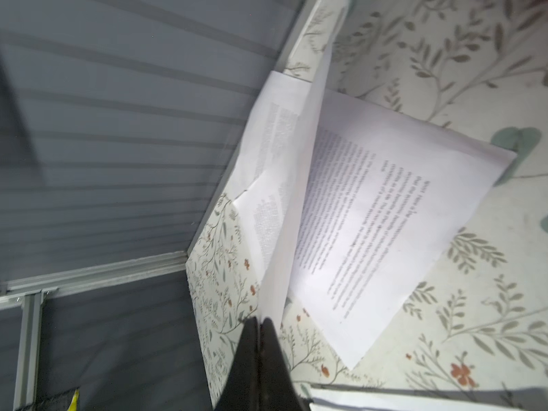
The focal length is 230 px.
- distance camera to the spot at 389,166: 19 cm
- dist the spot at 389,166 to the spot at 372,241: 6 cm
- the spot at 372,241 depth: 20 cm
